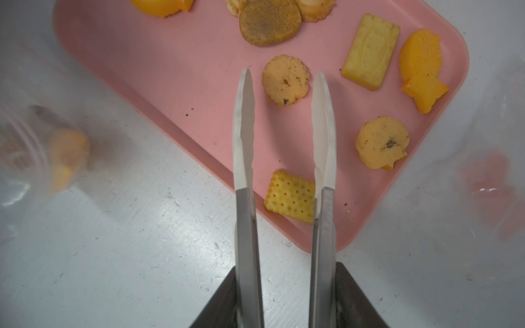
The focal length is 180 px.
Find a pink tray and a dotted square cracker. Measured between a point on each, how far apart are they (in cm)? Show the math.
Pink tray: at (170, 70), depth ≈ 16.7 cm
Dotted square cracker: at (291, 196), depth ≈ 15.4 cm
Offset across the image ≈ 15.1 cm
Depth offset = 16.7 − 15.4 = 1.3 cm
Total distance = √(offset across the image² + depth offset²) = √(15.1² + 1.3²) = 15.2 cm
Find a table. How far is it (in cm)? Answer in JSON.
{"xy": [114, 227], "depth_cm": 16.0}
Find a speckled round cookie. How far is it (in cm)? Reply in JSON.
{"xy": [285, 80], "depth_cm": 16.6}
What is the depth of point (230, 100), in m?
0.167
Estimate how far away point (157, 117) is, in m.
0.161
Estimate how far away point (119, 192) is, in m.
0.162
